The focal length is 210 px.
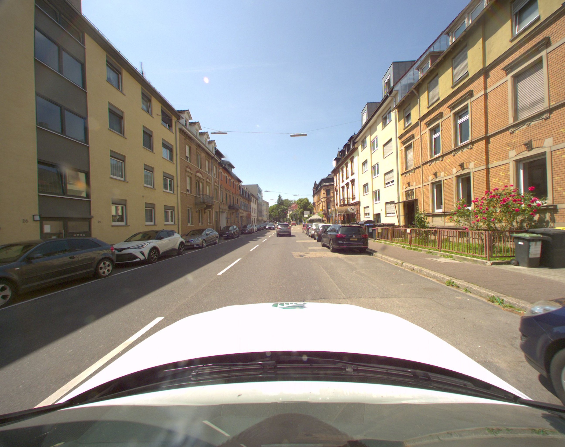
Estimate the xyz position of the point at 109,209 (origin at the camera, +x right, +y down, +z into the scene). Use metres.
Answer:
(-10.15, -0.70, 12.10)

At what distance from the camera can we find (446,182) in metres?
12.1

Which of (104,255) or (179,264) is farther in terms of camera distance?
(179,264)

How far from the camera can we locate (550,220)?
7.36 metres

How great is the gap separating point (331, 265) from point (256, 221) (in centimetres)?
6406

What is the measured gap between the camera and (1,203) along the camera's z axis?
297 inches

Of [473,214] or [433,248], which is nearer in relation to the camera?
[473,214]

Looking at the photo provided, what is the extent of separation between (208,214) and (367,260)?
23595 millimetres

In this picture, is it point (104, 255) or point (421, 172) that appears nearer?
point (104, 255)

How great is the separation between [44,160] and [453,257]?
55.4ft

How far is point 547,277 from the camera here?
4.91 metres

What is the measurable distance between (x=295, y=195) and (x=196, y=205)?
90.7ft

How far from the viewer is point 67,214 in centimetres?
987

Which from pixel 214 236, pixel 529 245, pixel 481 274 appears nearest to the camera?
pixel 481 274

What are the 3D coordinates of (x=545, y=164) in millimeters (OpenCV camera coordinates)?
(9084, -2008, 7415)

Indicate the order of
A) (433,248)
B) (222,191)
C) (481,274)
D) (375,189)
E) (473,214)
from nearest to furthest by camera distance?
(481,274) → (473,214) → (433,248) → (375,189) → (222,191)

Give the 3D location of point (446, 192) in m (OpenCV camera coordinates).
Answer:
(9.13, -1.66, 12.07)

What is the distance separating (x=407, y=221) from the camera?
1654 cm

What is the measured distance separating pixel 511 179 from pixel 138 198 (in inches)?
796

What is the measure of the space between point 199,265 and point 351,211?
23.7 metres

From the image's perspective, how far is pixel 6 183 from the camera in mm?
7681

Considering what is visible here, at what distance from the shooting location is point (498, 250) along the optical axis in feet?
25.6

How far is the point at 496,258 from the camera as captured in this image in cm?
685
